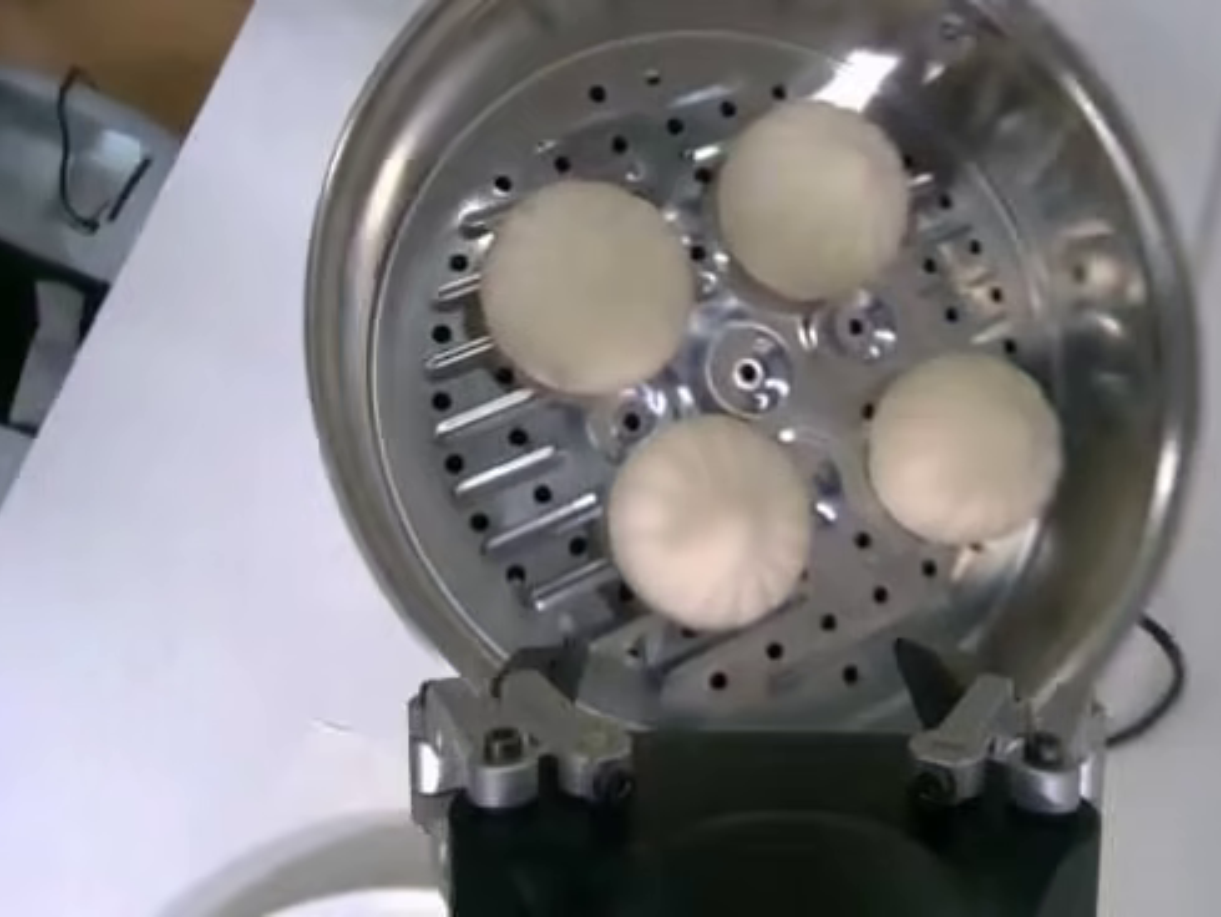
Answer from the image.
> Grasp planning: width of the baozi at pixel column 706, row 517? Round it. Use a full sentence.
From the image, the width of the baozi at pixel column 706, row 517 is estimated at 3 inches.
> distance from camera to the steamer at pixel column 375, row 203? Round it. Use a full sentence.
Seen from the camera, the steamer at pixel column 375, row 203 lies at a depth of 10 inches.
